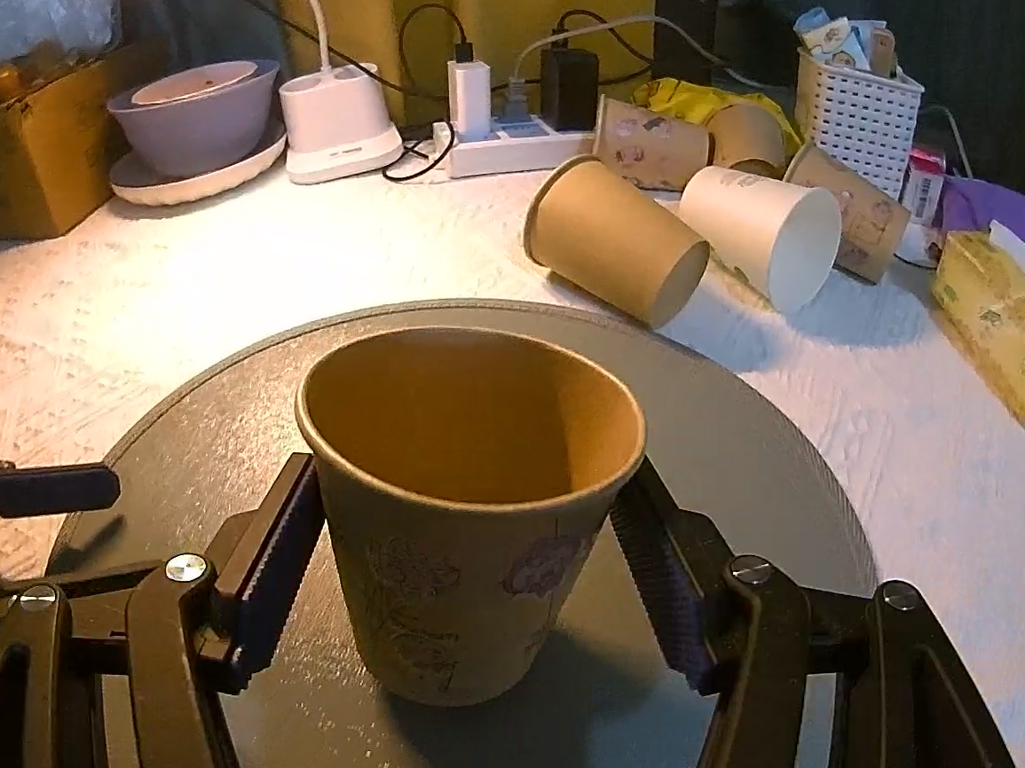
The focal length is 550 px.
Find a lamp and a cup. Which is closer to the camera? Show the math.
Lamp: pixel (338, 122), depth ≈ 44.7 cm
Cup: pixel (595, 231), depth ≈ 25.3 cm
Depths: 25.3 < 44.7
Answer: cup
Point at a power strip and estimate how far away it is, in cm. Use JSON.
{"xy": [520, 146], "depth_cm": 41.9}
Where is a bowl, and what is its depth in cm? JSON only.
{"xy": [195, 130], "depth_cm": 38.7}
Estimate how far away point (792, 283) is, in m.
0.255
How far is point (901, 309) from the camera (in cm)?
25.7
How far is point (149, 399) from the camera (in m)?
0.236
